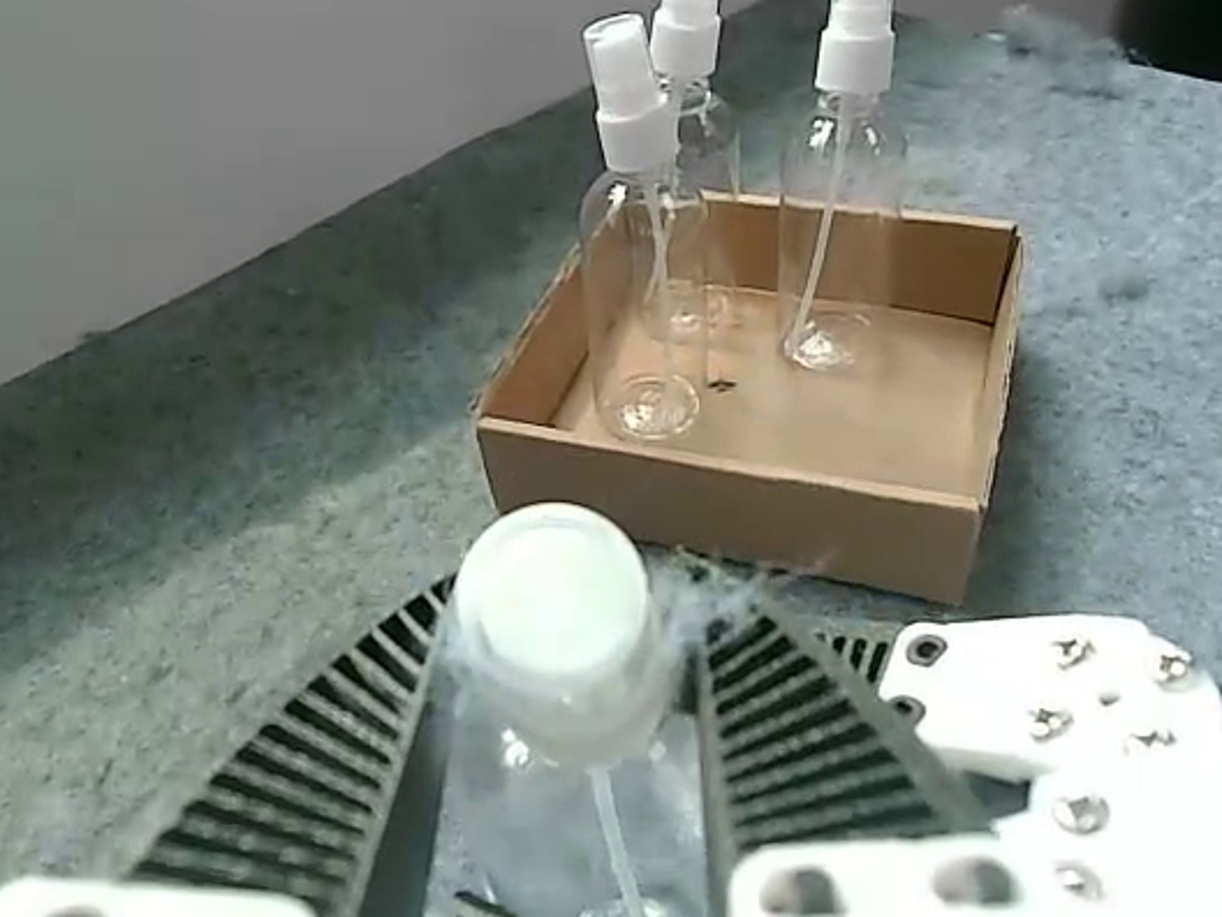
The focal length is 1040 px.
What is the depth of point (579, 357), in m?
0.410
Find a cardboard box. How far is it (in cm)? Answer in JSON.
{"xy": [896, 505], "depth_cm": 29.0}
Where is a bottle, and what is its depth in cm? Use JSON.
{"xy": [845, 156], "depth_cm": 34.3}
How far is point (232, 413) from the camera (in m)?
0.416
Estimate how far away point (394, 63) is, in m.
0.513
